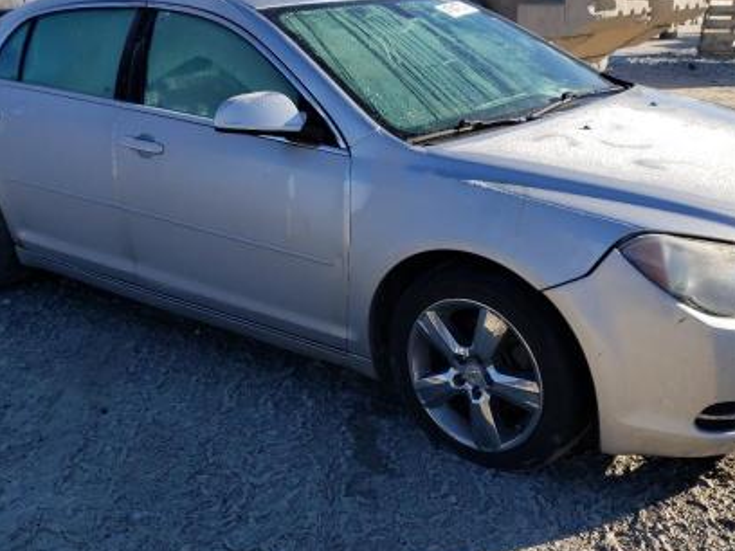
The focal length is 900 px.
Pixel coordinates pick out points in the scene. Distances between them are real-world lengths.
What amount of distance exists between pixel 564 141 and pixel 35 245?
263 cm

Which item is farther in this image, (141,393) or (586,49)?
(586,49)

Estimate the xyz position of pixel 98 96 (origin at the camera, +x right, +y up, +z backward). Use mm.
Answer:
(-1161, 777, -3968)

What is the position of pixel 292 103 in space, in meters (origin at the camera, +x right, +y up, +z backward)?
(-0.26, 0.61, -3.20)

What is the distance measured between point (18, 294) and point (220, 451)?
2.09m

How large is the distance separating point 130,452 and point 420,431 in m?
1.03

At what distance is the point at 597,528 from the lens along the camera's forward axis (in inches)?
106

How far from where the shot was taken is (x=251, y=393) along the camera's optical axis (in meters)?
3.64

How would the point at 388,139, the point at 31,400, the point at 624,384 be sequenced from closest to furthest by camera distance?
1. the point at 624,384
2. the point at 388,139
3. the point at 31,400

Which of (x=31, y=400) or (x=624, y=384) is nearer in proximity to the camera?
(x=624, y=384)

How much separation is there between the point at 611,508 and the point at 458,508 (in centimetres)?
48

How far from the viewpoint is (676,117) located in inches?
138

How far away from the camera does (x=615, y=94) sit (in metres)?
3.84

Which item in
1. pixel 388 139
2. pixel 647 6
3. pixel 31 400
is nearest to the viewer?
pixel 388 139

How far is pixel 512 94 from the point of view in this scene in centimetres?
355

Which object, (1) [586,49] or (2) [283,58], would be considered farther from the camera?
(1) [586,49]

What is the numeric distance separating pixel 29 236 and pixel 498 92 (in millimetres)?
2359

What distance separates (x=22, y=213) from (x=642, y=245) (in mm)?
3069

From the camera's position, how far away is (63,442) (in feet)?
11.0

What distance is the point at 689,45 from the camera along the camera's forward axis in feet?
68.0

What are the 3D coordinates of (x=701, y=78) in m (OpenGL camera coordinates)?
(5.54, 3.27, -14.54)

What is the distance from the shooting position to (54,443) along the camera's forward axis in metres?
3.34

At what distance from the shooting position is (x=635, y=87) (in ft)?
13.3
